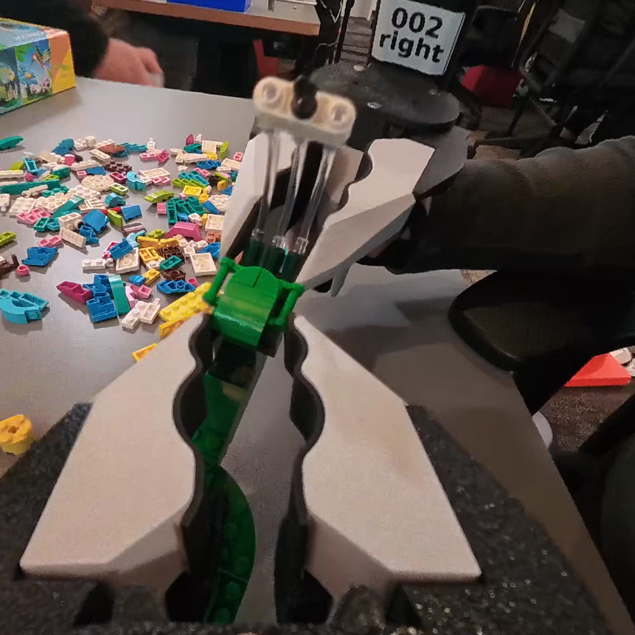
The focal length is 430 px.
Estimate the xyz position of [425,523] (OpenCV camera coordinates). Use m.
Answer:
(0.017, 0.034, 0.071)

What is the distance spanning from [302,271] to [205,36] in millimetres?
1775

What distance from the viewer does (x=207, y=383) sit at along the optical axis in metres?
0.14

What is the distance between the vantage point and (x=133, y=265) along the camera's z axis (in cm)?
29.6

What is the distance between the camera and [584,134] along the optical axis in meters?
2.77

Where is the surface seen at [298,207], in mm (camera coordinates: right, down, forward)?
(-9, -38, 160)

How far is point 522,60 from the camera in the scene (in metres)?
2.63

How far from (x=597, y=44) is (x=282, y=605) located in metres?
2.60

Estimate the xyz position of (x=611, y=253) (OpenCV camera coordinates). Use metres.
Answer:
(0.195, -0.040, 0.343)

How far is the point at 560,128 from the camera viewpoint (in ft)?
8.68

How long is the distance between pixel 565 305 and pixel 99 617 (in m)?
0.35

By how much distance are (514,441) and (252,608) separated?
0.565 ft

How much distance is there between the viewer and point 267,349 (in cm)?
13.9

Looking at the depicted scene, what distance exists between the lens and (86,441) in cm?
7.6

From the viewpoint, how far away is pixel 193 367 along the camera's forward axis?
10.1cm

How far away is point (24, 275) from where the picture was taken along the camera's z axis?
0.897 feet
